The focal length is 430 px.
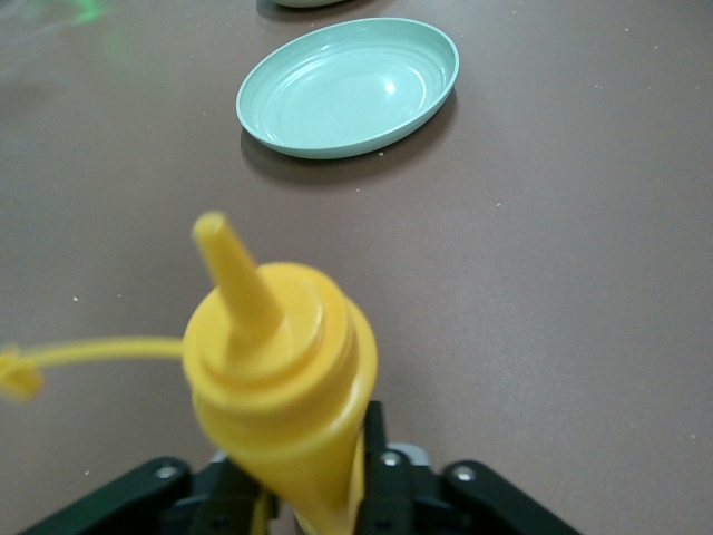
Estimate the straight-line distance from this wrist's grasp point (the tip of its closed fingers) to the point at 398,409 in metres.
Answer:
0.071

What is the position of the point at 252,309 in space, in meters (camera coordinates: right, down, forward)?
(-0.021, 0.008, 0.086)

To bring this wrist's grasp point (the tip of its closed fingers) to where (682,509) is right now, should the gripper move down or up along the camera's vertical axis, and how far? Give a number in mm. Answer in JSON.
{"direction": "down", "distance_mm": 40}

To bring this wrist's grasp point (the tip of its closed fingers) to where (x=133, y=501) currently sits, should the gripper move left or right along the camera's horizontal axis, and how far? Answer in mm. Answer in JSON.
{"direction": "left", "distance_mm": 41}

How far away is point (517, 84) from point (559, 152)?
0.303 feet

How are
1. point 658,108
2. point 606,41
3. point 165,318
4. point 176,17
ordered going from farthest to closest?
1. point 176,17
2. point 606,41
3. point 658,108
4. point 165,318

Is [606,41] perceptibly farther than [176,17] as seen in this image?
No

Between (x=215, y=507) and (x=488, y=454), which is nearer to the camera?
(x=215, y=507)

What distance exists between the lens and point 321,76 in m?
0.420

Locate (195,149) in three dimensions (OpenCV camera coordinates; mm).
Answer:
(-153, -112, 402)

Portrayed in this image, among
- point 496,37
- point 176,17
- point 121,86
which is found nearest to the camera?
point 496,37

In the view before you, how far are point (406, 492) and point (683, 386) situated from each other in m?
0.178

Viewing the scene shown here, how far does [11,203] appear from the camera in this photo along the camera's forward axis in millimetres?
411

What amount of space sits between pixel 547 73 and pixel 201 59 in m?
0.389

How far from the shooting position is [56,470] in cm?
24.3

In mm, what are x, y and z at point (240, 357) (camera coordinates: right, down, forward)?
(-24, 18, 89)

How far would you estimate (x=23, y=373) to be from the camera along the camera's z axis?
27.8cm

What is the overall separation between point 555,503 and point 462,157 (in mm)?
233

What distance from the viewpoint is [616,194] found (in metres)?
0.278

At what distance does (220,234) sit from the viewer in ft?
0.254

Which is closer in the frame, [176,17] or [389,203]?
[389,203]

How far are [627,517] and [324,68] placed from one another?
41.7cm

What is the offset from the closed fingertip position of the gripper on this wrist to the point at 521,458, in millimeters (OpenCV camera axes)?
(87, 29, 37)

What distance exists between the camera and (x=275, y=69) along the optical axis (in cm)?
42.5

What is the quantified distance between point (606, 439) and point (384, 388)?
4.24 inches

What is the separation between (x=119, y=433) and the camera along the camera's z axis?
24.9 cm

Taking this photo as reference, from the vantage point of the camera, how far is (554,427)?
0.674ft
